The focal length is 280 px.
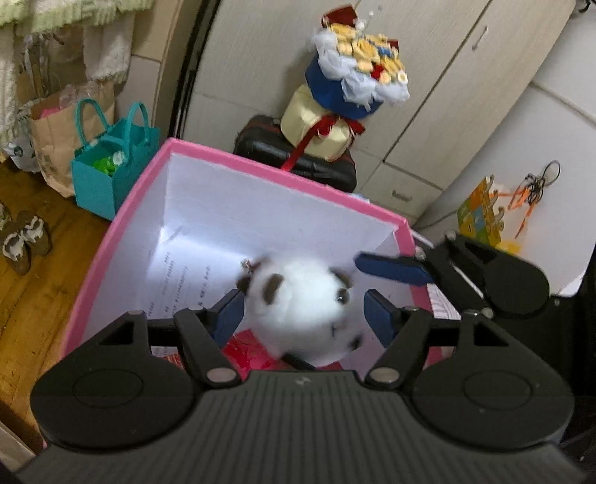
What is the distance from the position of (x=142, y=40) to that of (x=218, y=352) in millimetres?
1065

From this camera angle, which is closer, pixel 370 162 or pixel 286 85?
pixel 286 85

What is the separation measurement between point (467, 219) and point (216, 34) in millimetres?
973

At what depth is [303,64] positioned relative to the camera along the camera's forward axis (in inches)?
27.76

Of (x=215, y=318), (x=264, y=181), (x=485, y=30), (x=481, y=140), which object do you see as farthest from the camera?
(x=481, y=140)

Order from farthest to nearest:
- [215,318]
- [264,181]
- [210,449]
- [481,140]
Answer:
[481,140]
[264,181]
[215,318]
[210,449]

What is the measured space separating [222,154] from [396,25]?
757 mm

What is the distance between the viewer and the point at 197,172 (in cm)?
19.6

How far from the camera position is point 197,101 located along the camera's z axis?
0.779 meters

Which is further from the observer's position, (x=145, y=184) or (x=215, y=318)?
(x=145, y=184)

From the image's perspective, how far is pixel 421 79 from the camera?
2.405 ft

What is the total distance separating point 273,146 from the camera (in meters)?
0.696

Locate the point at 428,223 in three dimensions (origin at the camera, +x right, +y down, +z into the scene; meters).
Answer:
(0.574, -0.027, 1.157)

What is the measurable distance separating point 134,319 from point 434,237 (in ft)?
3.918

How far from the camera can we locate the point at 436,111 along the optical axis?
81.1 centimetres

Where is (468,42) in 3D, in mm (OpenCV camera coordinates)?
(532, -595, 607)

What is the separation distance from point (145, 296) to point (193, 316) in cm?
13.6

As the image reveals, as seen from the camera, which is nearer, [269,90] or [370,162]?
[269,90]

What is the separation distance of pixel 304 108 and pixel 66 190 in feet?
2.669

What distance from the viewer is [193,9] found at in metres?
0.680

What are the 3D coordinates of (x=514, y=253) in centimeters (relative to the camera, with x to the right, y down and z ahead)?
(63.1, 7.1, 64.1)

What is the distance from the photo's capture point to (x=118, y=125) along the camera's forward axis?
2.406 ft

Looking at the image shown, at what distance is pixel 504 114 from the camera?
0.781 metres
